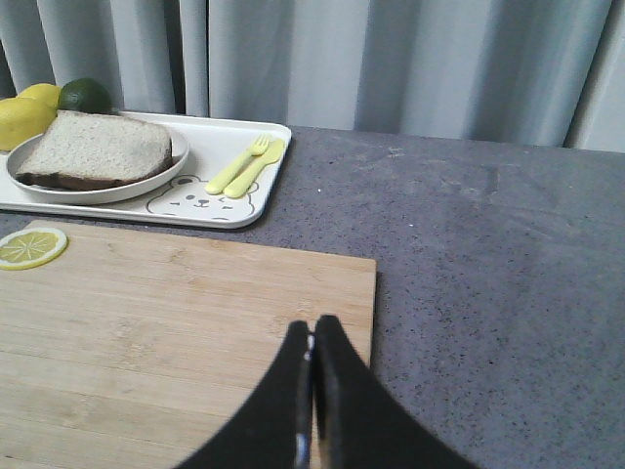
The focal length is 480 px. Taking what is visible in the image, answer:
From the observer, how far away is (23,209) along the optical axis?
49.5 cm

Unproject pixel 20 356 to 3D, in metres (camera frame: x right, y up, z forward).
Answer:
(-0.194, -0.089, 0.324)

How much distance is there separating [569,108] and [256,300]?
0.545m

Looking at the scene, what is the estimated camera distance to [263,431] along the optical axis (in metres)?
0.069

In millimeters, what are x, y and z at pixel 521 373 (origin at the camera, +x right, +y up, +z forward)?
(151, -107, 344)

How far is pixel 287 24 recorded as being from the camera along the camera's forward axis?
70.1cm

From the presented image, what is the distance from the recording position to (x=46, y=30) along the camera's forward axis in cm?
72.0

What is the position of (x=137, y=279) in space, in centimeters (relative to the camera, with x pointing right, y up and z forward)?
(-14.0, -4.6, 39.2)

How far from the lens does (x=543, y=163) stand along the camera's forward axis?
2.076 ft

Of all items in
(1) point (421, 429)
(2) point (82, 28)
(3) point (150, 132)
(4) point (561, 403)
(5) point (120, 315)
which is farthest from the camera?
(2) point (82, 28)

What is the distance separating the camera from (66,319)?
0.353 metres

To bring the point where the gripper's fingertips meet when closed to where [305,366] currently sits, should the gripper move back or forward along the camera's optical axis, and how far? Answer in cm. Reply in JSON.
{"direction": "back", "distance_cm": 2.7}

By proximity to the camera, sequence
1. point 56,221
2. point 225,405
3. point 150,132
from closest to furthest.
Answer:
point 225,405
point 56,221
point 150,132

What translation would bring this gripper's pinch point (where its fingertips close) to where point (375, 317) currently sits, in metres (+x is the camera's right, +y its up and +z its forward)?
(0.050, -0.044, 0.271)

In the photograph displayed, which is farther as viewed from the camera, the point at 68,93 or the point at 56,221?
the point at 68,93

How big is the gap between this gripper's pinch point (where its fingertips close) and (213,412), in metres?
0.203

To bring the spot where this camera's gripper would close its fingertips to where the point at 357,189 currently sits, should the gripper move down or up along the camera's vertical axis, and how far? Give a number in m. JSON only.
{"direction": "up", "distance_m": 0.072}

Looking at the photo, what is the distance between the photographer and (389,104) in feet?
2.382

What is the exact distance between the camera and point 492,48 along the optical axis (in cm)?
65.0

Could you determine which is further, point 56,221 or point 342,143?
point 342,143

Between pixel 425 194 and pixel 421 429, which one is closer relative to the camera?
pixel 421 429

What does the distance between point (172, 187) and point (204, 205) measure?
0.059 meters

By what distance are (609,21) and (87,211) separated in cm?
66.2

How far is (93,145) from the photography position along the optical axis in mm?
523

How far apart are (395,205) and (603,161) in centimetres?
31.7

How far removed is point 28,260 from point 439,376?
1.114 ft

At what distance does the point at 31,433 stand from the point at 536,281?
398mm
